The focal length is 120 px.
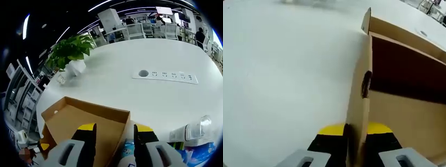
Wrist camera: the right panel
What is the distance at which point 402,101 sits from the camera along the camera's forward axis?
0.597 feet

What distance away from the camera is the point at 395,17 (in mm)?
404

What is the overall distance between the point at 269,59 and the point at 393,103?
25.0cm

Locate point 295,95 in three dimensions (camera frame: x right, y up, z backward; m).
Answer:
(-0.062, -0.019, -0.177)

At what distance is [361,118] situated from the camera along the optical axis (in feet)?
0.282

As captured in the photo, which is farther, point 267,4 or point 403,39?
point 267,4

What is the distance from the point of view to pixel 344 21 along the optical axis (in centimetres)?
30.9

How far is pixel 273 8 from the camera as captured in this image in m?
0.327

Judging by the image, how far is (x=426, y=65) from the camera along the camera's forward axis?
0.478ft

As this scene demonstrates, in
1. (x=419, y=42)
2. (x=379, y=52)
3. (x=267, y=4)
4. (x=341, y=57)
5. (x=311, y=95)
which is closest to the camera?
(x=379, y=52)

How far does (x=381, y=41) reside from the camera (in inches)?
5.42

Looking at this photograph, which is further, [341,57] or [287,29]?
[287,29]

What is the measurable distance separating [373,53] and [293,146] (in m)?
0.175

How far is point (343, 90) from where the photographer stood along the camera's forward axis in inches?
7.49

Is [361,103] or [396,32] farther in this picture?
[396,32]

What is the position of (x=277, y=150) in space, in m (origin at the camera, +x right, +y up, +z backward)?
(-0.084, -0.095, -0.129)

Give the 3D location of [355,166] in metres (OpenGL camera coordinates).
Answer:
(0.013, -0.063, -0.069)

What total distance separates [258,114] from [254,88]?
4.8cm

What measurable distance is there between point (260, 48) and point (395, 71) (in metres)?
0.283

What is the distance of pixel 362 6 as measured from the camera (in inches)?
15.79

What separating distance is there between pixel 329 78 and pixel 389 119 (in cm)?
12.2

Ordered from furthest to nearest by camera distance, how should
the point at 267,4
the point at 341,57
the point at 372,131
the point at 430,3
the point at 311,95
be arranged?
1. the point at 430,3
2. the point at 267,4
3. the point at 341,57
4. the point at 311,95
5. the point at 372,131

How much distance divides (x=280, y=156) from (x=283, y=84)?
11.4cm
